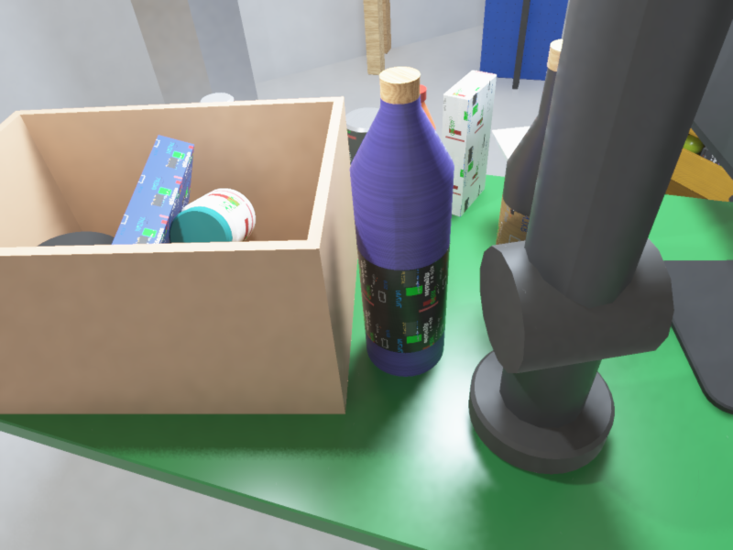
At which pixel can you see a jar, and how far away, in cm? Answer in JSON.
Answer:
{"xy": [214, 219], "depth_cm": 51.6}

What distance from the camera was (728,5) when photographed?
245 millimetres

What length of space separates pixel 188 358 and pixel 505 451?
0.992ft

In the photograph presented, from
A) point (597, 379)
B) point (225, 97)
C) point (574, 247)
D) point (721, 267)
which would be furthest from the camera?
point (225, 97)

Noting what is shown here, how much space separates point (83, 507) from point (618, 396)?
4.858 feet

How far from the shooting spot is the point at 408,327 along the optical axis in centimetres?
52.0

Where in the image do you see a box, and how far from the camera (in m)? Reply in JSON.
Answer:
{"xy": [468, 135], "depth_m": 0.692}

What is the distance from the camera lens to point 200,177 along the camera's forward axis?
652 mm

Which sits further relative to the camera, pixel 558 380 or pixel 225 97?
pixel 225 97

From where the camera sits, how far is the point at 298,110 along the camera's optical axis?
0.588 meters

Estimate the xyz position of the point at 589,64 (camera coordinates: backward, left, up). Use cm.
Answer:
(-27.4, -11.5, 10.8)

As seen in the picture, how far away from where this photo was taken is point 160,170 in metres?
0.530

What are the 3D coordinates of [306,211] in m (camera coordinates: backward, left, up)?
(-0.681, 0.077, 0.082)

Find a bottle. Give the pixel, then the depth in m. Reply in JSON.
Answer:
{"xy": [403, 229], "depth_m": 0.438}

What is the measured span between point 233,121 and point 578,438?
1.581 ft

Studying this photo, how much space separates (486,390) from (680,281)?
0.307 metres

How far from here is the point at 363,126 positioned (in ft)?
2.508

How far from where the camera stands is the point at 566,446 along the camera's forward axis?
465mm

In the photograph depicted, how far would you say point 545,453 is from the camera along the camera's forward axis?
18.22 inches

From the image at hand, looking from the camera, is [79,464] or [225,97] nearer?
[225,97]
